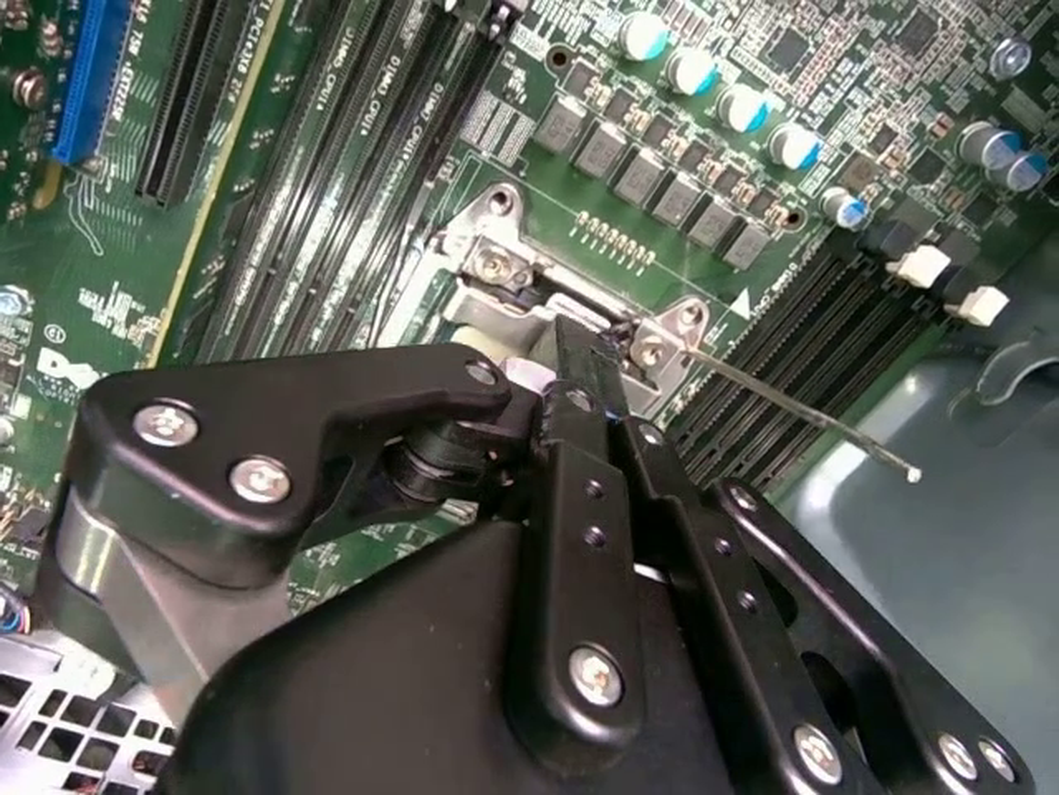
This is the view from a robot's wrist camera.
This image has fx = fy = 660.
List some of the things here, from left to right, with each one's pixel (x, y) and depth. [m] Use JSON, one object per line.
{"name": "perforated metal panel", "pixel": [58, 732], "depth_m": 0.243}
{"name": "blue slot connector", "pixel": [100, 47], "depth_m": 0.127}
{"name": "green motherboard", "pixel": [187, 181], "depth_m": 0.144}
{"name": "black memory slot", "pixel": [206, 52], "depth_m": 0.126}
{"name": "black memory slot", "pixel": [373, 42], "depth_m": 0.133}
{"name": "black memory slot", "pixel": [386, 249], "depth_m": 0.156}
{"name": "black memory slot", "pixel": [437, 37], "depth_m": 0.132}
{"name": "silver blue capacitor", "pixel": [641, 35], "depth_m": 0.128}
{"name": "silver blue capacitor", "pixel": [690, 72], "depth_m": 0.131}
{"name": "silver blue capacitor", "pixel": [742, 108], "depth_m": 0.134}
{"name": "silver blue capacitor", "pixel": [793, 146], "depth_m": 0.138}
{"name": "silver blue capacitor", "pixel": [839, 206], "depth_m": 0.146}
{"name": "black memory slot", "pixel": [843, 322], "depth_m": 0.166}
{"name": "silver blue capacitor", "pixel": [988, 146], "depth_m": 0.140}
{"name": "silver blue capacitor", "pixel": [1026, 171], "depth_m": 0.142}

